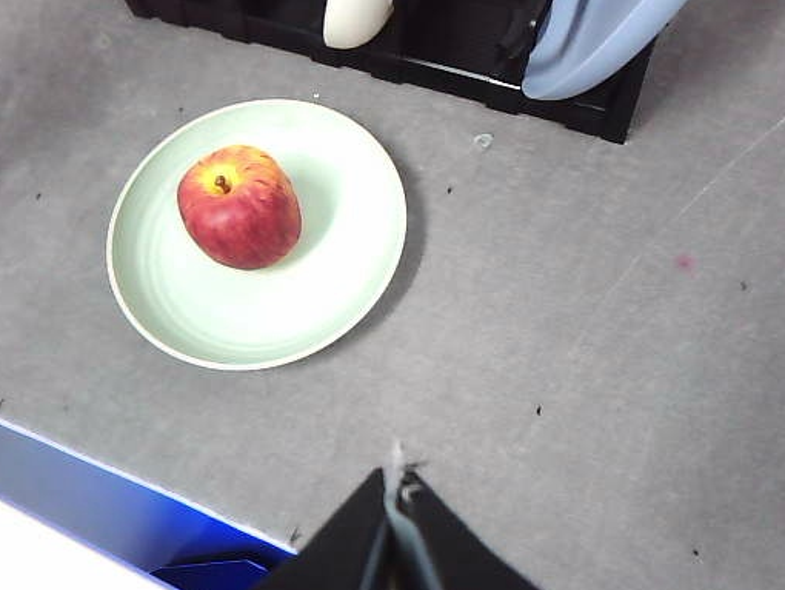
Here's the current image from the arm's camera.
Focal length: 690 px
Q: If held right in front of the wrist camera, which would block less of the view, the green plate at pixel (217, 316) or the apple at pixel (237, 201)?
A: the apple
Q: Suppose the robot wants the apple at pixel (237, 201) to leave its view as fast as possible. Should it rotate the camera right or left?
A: right
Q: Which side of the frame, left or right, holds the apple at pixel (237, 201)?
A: left
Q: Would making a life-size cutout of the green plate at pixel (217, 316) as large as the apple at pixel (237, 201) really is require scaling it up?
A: no
